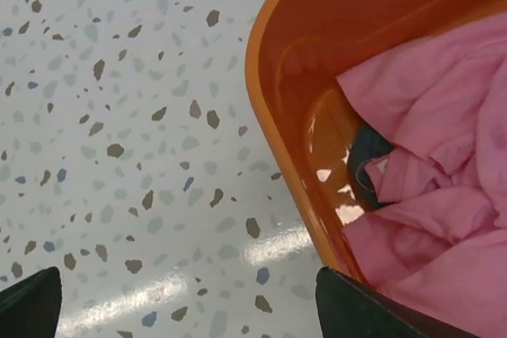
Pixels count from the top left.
- How far to go forward till I'm level with the pink cloth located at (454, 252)?
- Looks like 3.3 in.
- In order to align with the pink cloth, should the arm translate left or right?
- Right!
